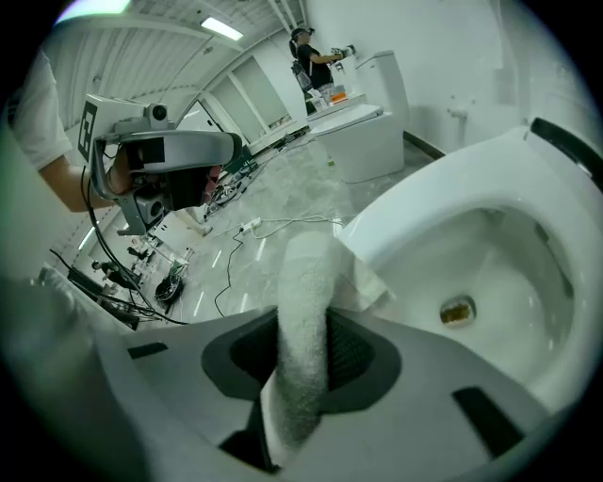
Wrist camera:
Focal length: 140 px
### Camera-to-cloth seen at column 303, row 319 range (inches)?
3.1

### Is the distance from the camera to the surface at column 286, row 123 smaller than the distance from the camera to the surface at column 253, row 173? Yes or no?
no

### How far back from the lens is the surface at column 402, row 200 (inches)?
5.9

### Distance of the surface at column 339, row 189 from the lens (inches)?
38.3

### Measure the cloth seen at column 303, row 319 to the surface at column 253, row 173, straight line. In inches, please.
115.3

